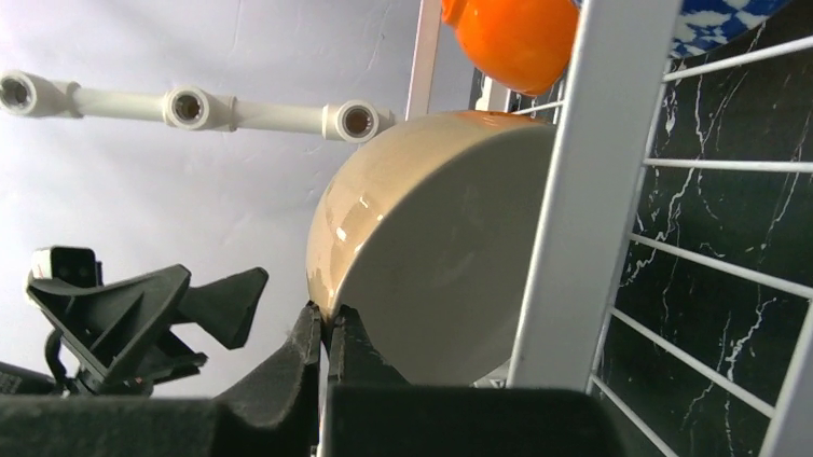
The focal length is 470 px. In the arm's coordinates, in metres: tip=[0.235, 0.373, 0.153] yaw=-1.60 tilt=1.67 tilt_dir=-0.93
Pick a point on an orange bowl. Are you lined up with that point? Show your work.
Orange bowl: at (515, 32)
Going straight down, the gripper lands at: (769, 368)
Error right in the image ≈ 0.136 m, ignoring height (the point only appears left of the landing spot because of the viewpoint)
Error up in the image ≈ 0.061 m
Image right, in the arm's axes = (cos(yaw), sin(yaw)) = (cos(-1.60), sin(-1.60)) = (-0.029, -1.000)
Image up, in the arm's axes = (-sin(yaw), cos(yaw)) = (1.000, -0.029)
Move = error right × image right + error up × image up = 0.136 × (-0.029, -1.000) + 0.061 × (1.000, -0.029) = (0.057, -0.138) m
Target = tip + move = (0.235, 0.373) + (0.057, -0.138) = (0.292, 0.235) m
Distance to move = √(0.057² + (-0.138)²) = 0.149 m
Lined up (within 0.02 m)? 0.149 ≥ 0.02, so no
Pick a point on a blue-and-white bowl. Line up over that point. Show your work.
Blue-and-white bowl: at (716, 21)
Going straight down, the gripper lands at: (769, 368)
Error right in the image ≈ 0.088 m, ignoring height (the point only appears left of the landing spot because of the viewpoint)
Error up in the image ≈ -0.037 m, ignoring height (the point only appears above the landing spot because of the viewpoint)
Image right, in the arm's axes = (cos(yaw), sin(yaw)) = (cos(-1.60), sin(-1.60)) = (-0.029, -1.000)
Image up, in the arm's axes = (-sin(yaw), cos(yaw)) = (1.000, -0.029)
Move = error right × image right + error up × image up = 0.088 × (-0.029, -1.000) + (-0.037) × (1.000, -0.029) = (-0.040, -0.087) m
Target = tip + move = (0.235, 0.373) + (-0.040, -0.087) = (0.195, 0.286) m
Distance to move = √((-0.040)² + (-0.087)²) = 0.096 m
Lined up before moving (within 0.02 m)? 0.096 ≥ 0.02, so no
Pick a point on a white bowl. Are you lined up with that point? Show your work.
White bowl: at (445, 320)
Going straight down, the gripper lands at: (769, 368)
Error right in the image ≈ 0.002 m
Error up in the image ≈ 0.027 m
Image right, in the arm's axes = (cos(yaw), sin(yaw)) = (cos(-1.60), sin(-1.60)) = (-0.029, -1.000)
Image up, in the arm's axes = (-sin(yaw), cos(yaw)) = (1.000, -0.029)
Move = error right × image right + error up × image up = 0.002 × (-0.029, -1.000) + 0.027 × (1.000, -0.029) = (0.027, -0.003) m
Target = tip + move = (0.235, 0.373) + (0.027, -0.003) = (0.262, 0.370) m
Distance to move = √(0.027² + (-0.003)²) = 0.027 m
Lined up (within 0.02 m)? 0.027 ≥ 0.02, so no
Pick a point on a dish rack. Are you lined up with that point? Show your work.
Dish rack: at (605, 101)
Going straight down, the gripper lands at: (769, 368)
Error right in the image ≈ 0.045 m, ignoring height (the point only appears left of the landing spot because of the viewpoint)
Error up in the image ≈ -0.080 m, ignoring height (the point only appears above the landing spot because of the viewpoint)
Image right, in the arm's axes = (cos(yaw), sin(yaw)) = (cos(-1.60), sin(-1.60)) = (-0.029, -1.000)
Image up, in the arm's axes = (-sin(yaw), cos(yaw)) = (1.000, -0.029)
Move = error right × image right + error up × image up = 0.045 × (-0.029, -1.000) + (-0.080) × (1.000, -0.029) = (-0.081, -0.043) m
Target = tip + move = (0.235, 0.373) + (-0.081, -0.043) = (0.154, 0.330) m
Distance to move = √((-0.081)² + (-0.043)²) = 0.092 m
Lined up (within 0.02 m)? 0.092 ≥ 0.02, so no
